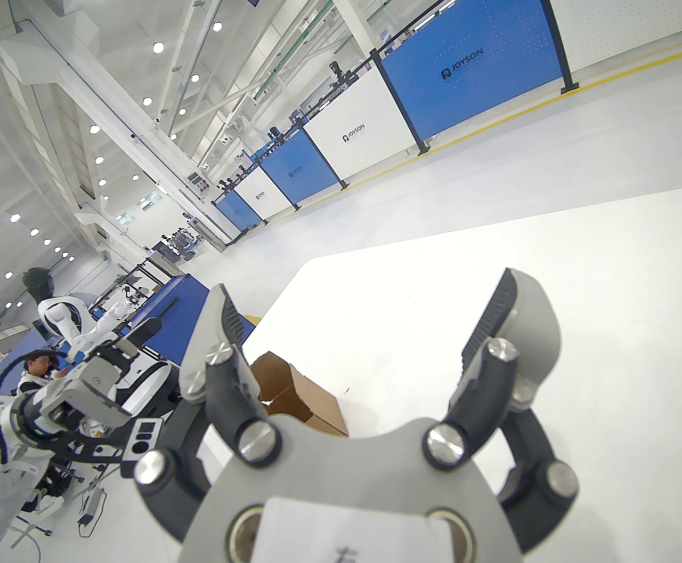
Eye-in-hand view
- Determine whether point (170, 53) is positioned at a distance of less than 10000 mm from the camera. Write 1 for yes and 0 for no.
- 1
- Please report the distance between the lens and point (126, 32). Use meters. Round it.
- 3.07 m
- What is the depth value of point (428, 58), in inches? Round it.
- 97 in
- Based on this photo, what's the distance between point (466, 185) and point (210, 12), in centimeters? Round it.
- 431 cm
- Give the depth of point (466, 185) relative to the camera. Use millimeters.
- 2006 mm
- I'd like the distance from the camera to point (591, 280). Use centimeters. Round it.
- 33 cm
